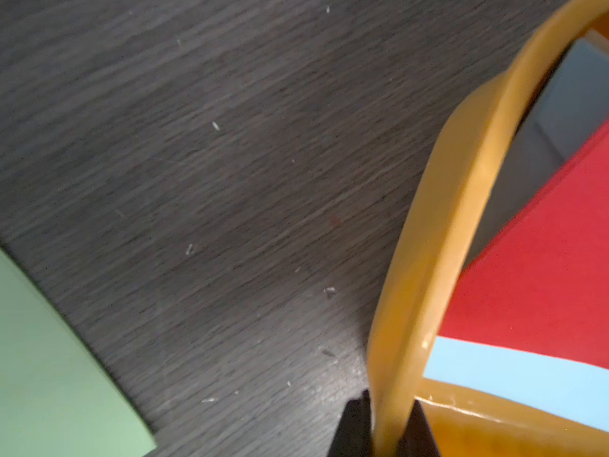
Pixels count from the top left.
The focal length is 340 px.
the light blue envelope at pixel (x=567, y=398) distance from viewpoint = 11.0 cm.
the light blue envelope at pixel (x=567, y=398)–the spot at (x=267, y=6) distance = 16.9 cm.
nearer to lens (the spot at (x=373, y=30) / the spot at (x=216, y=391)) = The spot at (x=373, y=30).
